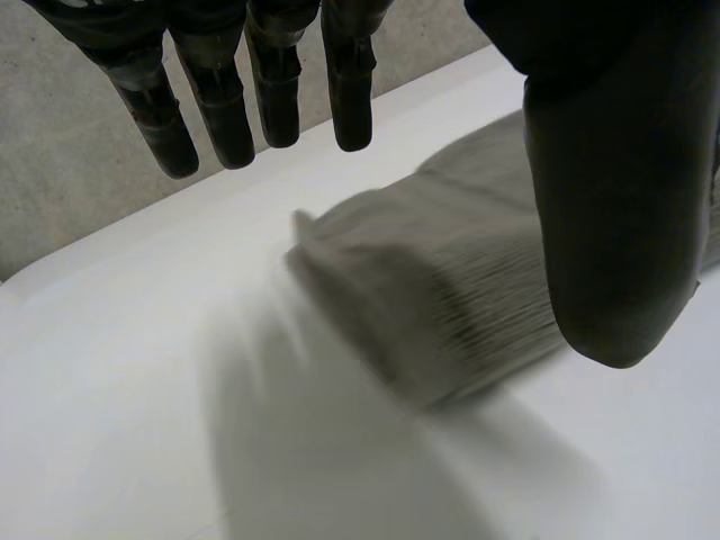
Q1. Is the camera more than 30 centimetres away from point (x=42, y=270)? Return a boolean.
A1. true

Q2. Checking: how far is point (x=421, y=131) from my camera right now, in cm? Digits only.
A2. 44.0

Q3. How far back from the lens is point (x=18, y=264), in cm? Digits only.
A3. 56.8

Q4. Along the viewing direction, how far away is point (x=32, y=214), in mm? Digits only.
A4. 554

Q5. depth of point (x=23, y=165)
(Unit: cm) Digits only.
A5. 53.3

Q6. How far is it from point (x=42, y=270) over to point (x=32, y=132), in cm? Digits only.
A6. 16.8

